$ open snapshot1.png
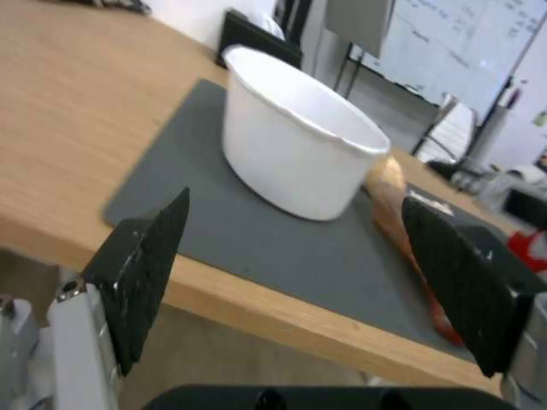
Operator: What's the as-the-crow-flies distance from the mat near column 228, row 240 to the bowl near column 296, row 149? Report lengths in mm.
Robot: Roughly 104 millimeters in a straight line.
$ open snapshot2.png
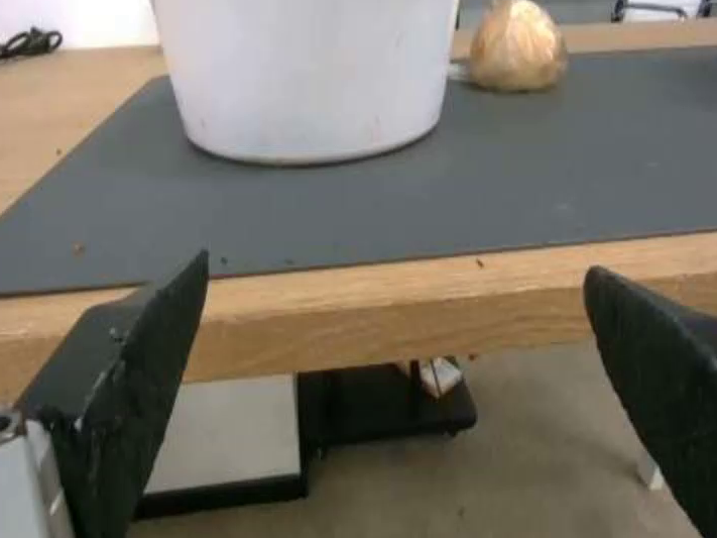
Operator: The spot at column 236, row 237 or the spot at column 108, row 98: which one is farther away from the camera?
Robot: The spot at column 108, row 98 is more distant.
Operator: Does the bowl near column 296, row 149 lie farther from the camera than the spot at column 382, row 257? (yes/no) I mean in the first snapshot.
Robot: no
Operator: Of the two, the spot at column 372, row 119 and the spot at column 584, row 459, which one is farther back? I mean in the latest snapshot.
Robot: The spot at column 584, row 459 is deeper.
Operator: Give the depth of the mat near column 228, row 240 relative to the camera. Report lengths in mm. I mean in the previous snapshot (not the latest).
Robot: The mat near column 228, row 240 sits about 271 millimeters away.
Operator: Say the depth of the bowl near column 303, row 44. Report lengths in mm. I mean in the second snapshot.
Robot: Somewhere near 273 millimeters.
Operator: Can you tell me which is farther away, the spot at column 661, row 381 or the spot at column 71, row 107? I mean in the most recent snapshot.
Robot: the spot at column 71, row 107
